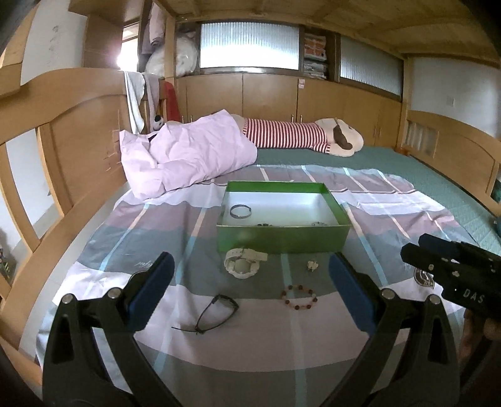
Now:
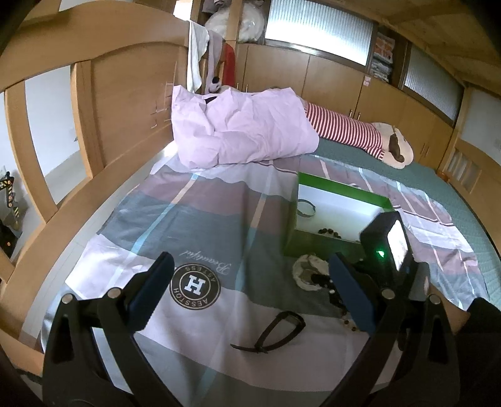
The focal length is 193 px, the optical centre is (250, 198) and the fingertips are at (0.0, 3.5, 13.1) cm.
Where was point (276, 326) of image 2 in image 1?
[213, 311]
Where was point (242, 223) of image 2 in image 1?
[183, 233]
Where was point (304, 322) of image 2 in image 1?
[237, 304]
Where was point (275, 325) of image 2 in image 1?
[211, 309]
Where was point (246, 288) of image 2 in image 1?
[185, 283]
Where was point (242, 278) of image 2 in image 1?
[181, 275]
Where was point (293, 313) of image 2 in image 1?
[224, 296]
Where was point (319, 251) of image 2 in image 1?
[247, 242]
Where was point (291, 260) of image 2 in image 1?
[227, 256]
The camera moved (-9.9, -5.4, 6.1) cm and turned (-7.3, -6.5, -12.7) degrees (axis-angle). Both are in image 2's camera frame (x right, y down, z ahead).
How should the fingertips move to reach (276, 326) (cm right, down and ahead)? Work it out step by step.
Same point in image 1: (213, 311)
Lens distortion: too large to triangulate
Depth ≈ 23.4 cm
Right of the camera ≈ 3.8 cm
Down from the camera ≈ 18.6 cm
From the fingertips = (right, down, depth) - fingertips = (3.8, 18.6, 23.4) - (0.0, 3.5, 13.1) = (3.8, 15.1, 10.3) cm
Between the fingers? no
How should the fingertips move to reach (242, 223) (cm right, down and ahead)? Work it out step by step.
Same point in image 1: (183, 233)
Lens distortion: too large to triangulate
Depth ≈ 38.1 cm
Right of the camera ≈ -1.7 cm
Down from the camera ≈ 4.8 cm
From the fingertips = (right, down, depth) - fingertips = (-1.7, 4.8, 38.1) - (0.0, 3.5, 13.1) = (-1.7, 1.3, 25.0) cm
Between the fingers? no
